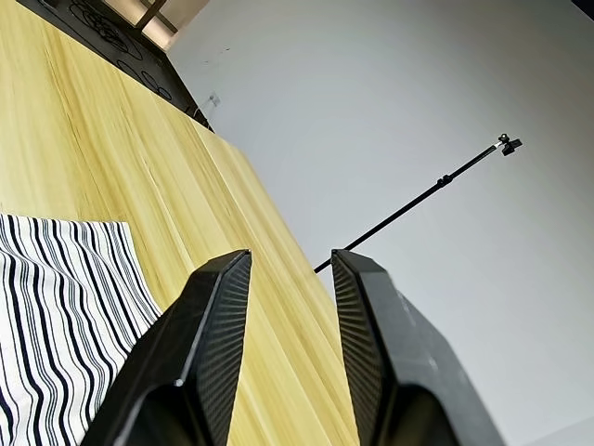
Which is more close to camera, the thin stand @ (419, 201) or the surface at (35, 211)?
surface at (35, 211)

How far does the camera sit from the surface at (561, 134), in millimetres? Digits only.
1338

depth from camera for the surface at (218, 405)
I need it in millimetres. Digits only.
64

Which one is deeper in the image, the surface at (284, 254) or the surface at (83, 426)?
surface at (284, 254)

